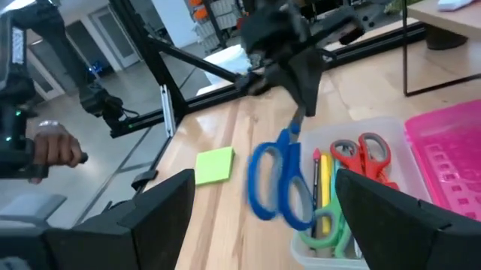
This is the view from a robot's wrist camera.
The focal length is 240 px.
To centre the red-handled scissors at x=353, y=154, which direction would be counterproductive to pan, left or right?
Left.
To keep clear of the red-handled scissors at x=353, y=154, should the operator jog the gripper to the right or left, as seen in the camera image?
Left.
